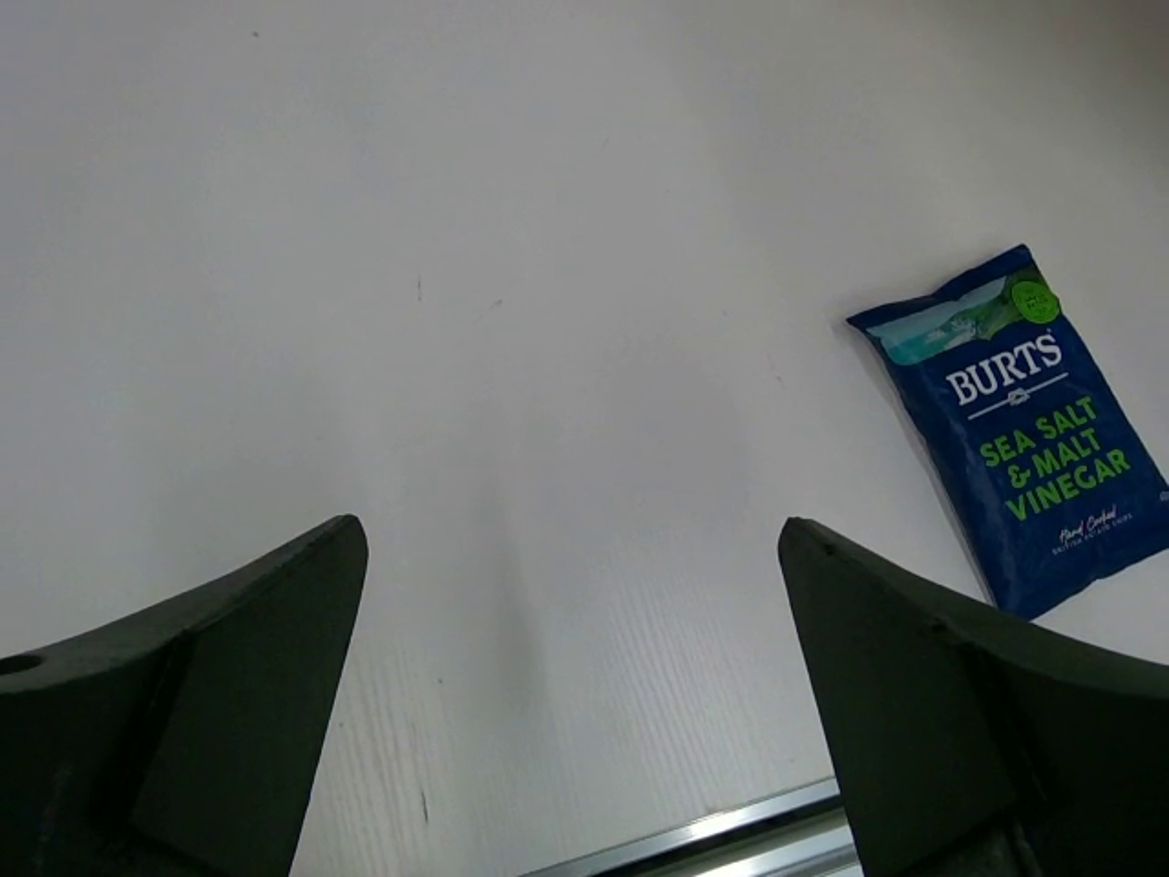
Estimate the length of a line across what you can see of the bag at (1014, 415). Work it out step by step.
True size ≈ 18.8 cm
Opposite edges: (946, 285), (1099, 578)
Size in pixels = sqrt((1099 - 946)^2 + (578 - 285)^2) = 331 px
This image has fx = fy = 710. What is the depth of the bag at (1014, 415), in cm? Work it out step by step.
Depth = focal length * true size / size in pixels = 710 * 18.8 / 331 = 40.3 cm
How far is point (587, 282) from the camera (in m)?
0.425
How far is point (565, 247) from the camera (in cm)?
43.0
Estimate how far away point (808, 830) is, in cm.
35.6
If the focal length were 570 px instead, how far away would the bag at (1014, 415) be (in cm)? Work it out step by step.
Depth = focal length * true size / size in pixels = 570 * 18.8 / 331 = 32.4 cm
